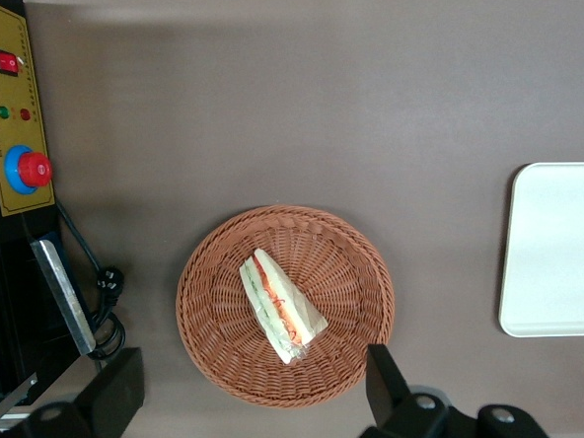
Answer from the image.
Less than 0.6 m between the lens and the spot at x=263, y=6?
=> yes
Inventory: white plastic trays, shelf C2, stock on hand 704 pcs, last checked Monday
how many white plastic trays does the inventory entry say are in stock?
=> 704 pcs
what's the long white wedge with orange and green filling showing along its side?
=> It's a sandwich.
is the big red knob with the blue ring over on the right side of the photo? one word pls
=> No
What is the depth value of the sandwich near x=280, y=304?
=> That's 0.469 m.
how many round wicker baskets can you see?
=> There is one wicker basket.
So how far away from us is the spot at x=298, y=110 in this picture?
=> Around 0.518 m.
